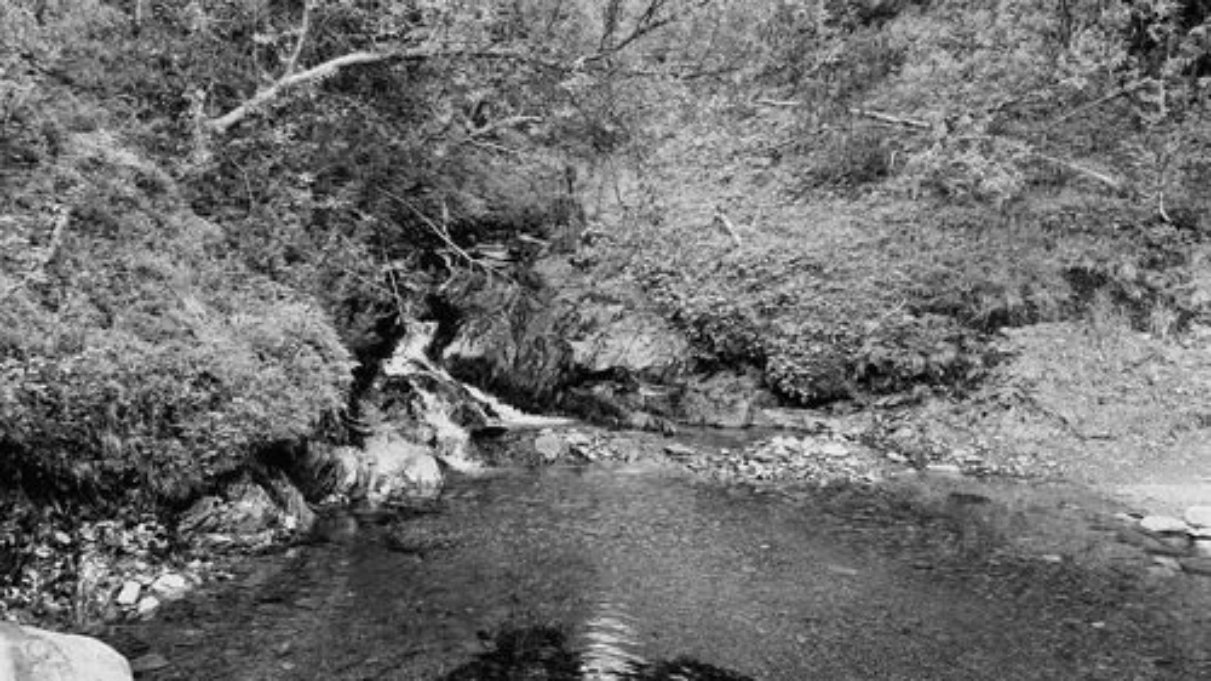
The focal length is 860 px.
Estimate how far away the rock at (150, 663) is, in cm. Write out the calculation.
Endpoints: (133, 670), (168, 660)
Real size ~ 23.6 cm
Size in pixels = sqrt((168 - 133)**2 + (670 - 660)**2) = 36 px
Distance = focal length * real size / size in pixels = 860 * 23.6 / 36 = 563.8 cm
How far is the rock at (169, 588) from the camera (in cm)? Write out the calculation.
Endpoints: (151, 586), (192, 586)
Real size ~ 31.8 cm
Size in pixels = 192 - 151 = 41 px
Distance = focal length * real size / size in pixels = 860 * 31.8 / 41 = 667.0 cm
